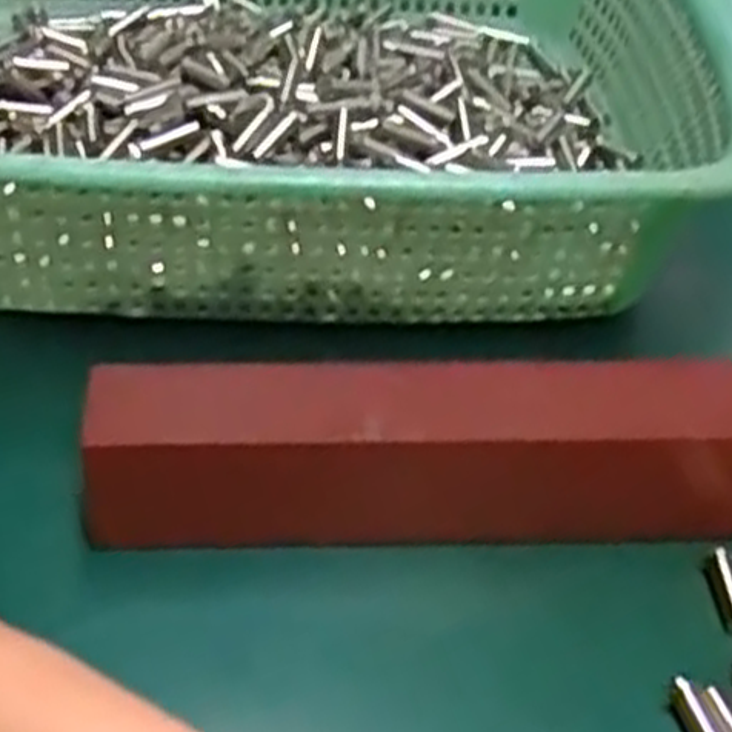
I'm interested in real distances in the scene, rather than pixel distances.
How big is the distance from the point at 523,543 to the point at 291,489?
0.06 meters

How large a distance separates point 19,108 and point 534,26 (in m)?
0.20

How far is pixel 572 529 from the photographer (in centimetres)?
30.5

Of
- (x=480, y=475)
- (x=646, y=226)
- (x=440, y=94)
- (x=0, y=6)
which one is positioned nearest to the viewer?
(x=480, y=475)

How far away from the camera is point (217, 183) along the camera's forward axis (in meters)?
0.28

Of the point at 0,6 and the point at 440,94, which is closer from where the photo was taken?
the point at 440,94

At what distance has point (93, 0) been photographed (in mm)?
463

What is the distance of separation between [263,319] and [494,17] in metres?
0.20

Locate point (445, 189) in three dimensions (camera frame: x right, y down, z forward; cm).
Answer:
(2.0, -4.4, 29.3)

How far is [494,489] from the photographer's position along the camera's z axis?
0.29 meters

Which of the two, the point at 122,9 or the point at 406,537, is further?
the point at 122,9

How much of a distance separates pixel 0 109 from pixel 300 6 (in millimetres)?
139

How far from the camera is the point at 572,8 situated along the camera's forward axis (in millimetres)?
452

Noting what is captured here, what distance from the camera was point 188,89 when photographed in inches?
14.45

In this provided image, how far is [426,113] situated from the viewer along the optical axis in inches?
14.76

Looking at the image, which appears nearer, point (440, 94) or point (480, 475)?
point (480, 475)

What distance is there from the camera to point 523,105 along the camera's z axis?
42.2cm

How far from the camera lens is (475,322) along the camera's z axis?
1.152ft

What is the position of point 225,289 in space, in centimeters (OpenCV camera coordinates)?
(-3.9, -2.1, 33.0)

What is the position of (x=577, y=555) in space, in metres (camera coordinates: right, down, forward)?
(0.053, 0.047, 0.304)

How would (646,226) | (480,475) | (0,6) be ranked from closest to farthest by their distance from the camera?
1. (480,475)
2. (646,226)
3. (0,6)

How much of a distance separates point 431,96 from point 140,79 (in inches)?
3.78

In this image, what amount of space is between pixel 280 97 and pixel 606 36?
0.14 m
